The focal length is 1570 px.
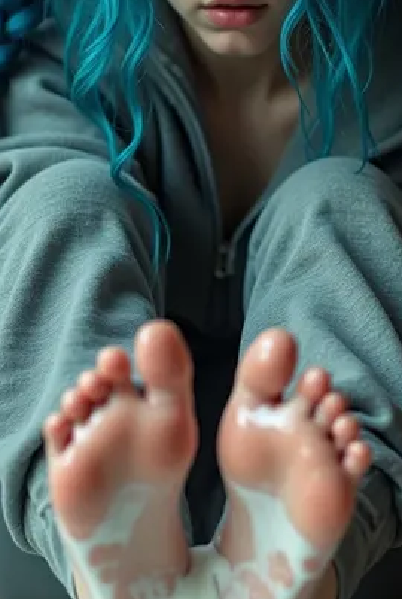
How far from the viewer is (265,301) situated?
3.34ft

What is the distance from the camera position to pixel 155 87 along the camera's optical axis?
120 centimetres

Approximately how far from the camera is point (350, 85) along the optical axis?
1.17 m

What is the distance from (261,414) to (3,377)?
222mm

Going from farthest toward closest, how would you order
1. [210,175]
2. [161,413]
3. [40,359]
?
[210,175] > [40,359] > [161,413]

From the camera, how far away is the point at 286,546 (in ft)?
2.73

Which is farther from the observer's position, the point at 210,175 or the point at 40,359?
the point at 210,175

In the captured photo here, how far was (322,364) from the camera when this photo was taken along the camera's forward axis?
0.93 m

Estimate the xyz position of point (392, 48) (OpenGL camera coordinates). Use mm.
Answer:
(149, 195, -1212)

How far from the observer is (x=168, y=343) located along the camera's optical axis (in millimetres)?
792

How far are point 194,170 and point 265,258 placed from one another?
0.60 feet

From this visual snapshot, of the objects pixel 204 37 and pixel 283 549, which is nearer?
pixel 283 549

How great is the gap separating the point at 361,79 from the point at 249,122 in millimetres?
108

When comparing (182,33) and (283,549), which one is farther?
(182,33)

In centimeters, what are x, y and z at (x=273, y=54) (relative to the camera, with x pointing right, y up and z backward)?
(6, 19, -123)

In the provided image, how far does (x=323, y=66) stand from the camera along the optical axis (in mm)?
1164

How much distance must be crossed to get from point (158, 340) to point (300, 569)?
15 centimetres

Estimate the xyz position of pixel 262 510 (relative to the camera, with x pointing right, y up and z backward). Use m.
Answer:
(0.03, -0.11, -0.84)

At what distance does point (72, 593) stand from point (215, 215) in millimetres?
382

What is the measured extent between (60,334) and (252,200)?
1.10 ft

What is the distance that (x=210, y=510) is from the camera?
120cm

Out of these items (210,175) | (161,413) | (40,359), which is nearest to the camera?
(161,413)

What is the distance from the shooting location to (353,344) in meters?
0.95
